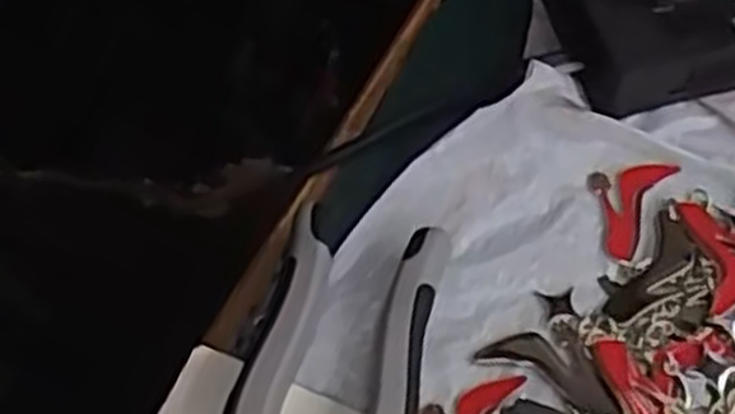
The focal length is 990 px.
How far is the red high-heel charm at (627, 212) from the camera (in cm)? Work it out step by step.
Edge pixels: (631, 166), (631, 260)
True span: about 3.4 cm
Span in pixels = 260 - 166 = 94 px
Depth = focal length * true span / span in pixels = 990 * 3.4 / 94 = 35.8 cm
